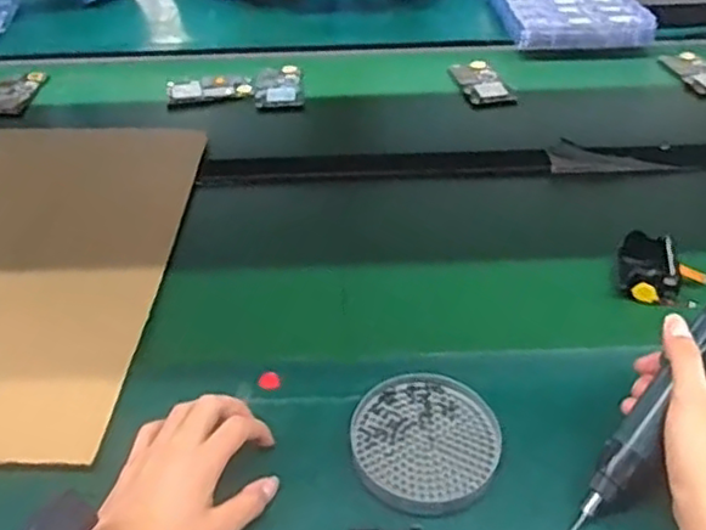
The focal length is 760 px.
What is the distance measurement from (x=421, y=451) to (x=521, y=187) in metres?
0.427

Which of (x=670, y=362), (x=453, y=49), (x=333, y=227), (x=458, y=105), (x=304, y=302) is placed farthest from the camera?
(x=453, y=49)

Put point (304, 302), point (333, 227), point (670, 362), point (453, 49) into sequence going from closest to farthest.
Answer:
point (670, 362)
point (304, 302)
point (333, 227)
point (453, 49)

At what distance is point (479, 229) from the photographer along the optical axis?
3.055 feet

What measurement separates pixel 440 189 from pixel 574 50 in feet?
1.320

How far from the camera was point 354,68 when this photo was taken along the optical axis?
113.1cm

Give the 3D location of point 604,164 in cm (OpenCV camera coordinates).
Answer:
(30.5, -12.2, 92.9)

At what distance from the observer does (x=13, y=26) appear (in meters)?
1.237

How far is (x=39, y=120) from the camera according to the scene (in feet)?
3.512

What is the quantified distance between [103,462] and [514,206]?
0.557 meters

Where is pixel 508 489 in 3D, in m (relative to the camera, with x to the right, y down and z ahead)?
(0.118, 0.170, 0.600)

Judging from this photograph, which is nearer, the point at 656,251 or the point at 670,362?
the point at 670,362

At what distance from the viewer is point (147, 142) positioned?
0.882 meters

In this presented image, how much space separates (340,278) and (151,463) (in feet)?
0.862

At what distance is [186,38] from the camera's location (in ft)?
4.413

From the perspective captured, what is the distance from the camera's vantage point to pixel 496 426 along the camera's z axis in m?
0.619

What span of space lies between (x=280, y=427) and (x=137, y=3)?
101.5 centimetres

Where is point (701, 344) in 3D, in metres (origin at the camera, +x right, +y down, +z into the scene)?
(0.252, 0.057, 0.566)

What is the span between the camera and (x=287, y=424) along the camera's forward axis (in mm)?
633

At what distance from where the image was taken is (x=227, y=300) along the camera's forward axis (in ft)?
2.472

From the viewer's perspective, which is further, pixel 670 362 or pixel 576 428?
pixel 576 428

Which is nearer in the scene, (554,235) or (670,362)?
(670,362)

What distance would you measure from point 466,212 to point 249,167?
0.879 feet
